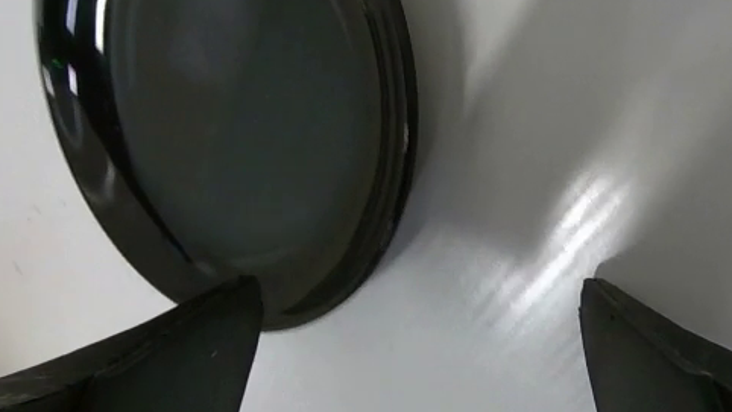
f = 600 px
Compared with the jaws, the glossy black plate at 224,44 is off to the left.
The remaining forward travel before the fingers are even with the glossy black plate at 224,44 is 70 mm.
